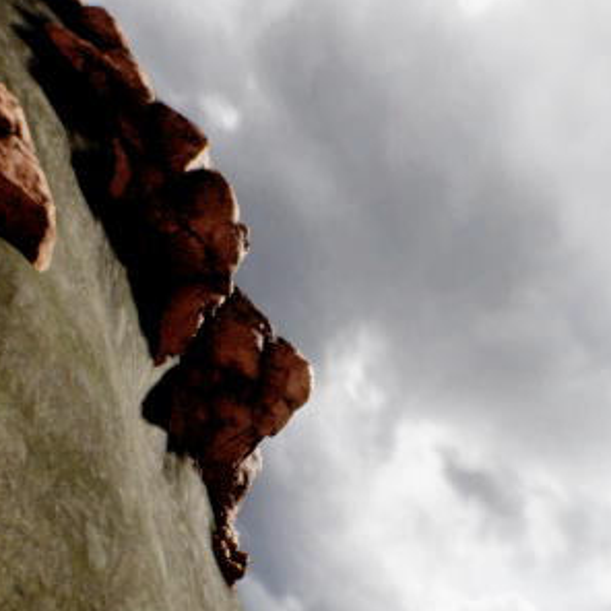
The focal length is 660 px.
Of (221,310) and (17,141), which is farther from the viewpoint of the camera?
(221,310)

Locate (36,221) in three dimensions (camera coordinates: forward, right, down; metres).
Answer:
(15.07, -5.61, -1.52)

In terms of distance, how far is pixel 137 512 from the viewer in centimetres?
1692

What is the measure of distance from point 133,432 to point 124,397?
1.10m

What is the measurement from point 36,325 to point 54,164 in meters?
6.91

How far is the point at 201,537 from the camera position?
2917 centimetres

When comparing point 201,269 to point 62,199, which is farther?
point 201,269

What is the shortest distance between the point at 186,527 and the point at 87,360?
12.6 meters

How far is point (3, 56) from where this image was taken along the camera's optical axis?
64.7 ft

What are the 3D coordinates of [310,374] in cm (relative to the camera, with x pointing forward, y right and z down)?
(3544, 23, 398)

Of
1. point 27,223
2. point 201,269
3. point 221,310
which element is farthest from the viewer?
point 221,310

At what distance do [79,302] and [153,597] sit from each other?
778 centimetres

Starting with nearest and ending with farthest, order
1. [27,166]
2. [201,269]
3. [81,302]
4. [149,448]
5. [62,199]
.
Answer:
[27,166], [81,302], [62,199], [149,448], [201,269]

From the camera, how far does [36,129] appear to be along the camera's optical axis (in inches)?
761

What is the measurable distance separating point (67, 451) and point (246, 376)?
19.4 m

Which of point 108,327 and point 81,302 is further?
point 108,327

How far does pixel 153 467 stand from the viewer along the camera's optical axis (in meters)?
24.5

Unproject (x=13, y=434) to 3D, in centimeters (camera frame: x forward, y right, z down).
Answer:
(1277, -550, 256)

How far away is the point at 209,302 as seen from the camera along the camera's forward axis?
27.1 m

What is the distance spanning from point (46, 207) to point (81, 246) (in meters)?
4.92

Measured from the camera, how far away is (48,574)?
486 inches

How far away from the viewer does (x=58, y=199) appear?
1948 cm

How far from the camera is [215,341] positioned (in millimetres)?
33939
